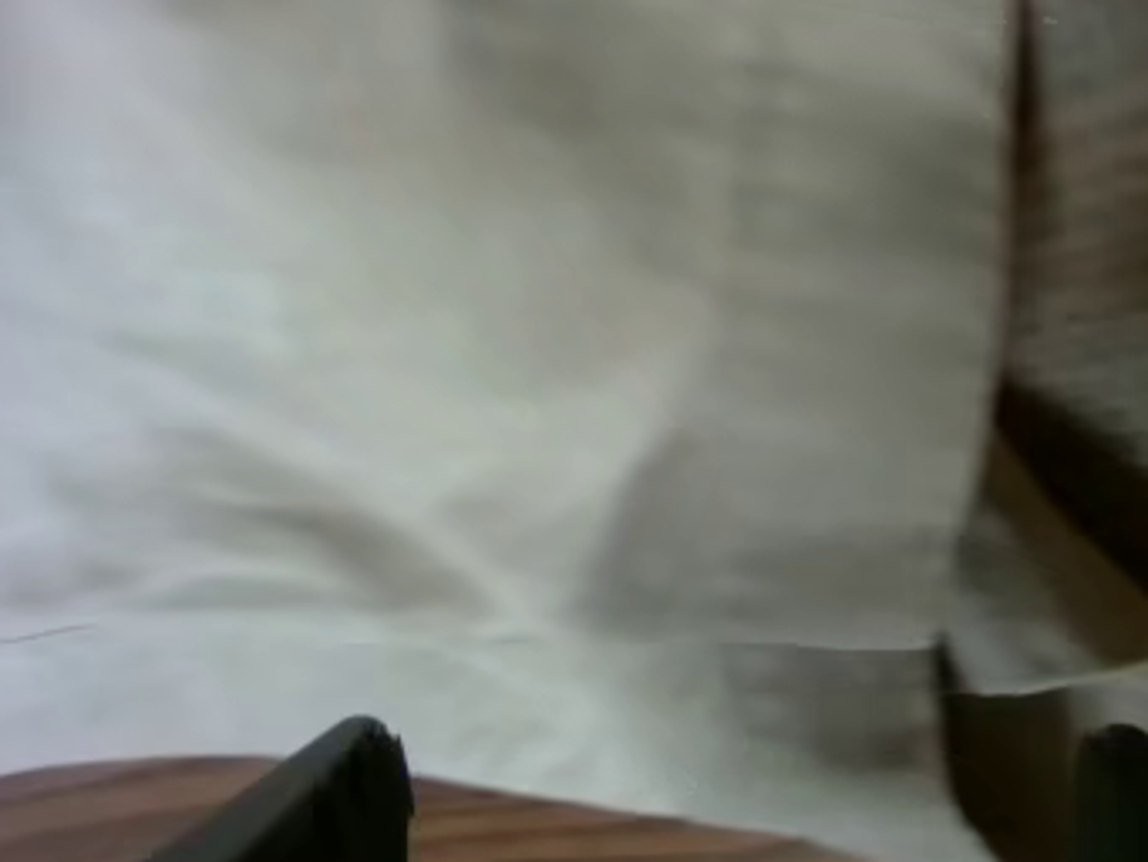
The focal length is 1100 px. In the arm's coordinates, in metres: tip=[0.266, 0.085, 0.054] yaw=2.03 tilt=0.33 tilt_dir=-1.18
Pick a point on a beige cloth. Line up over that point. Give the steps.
Beige cloth: at (334, 264)
Going straight down, the gripper lands at: (884, 465)
Offset right in the picture ≈ -0.083 m
Offset up in the picture ≈ 0.021 m
Picture right, in the arm's axes = (cos(yaw), sin(yaw)) = (cos(2.03), sin(2.03)) = (-0.443, 0.896)
Picture up, in the arm's axes = (-sin(yaw), cos(yaw)) = (-0.896, -0.443)
Move = offset right × picture right + offset up × picture up = -0.083 × (-0.443, 0.896) + 0.021 × (-0.896, -0.443) = (0.018, -0.084) m
Goal = tip + move = (0.266, 0.085) + (0.018, -0.084) = (0.284, 0.001) m
Distance to move = √(0.018² + (-0.084)²) = 0.086 m
Already lined up (within 0.02 m)? 0.086 ≥ 0.02, so no
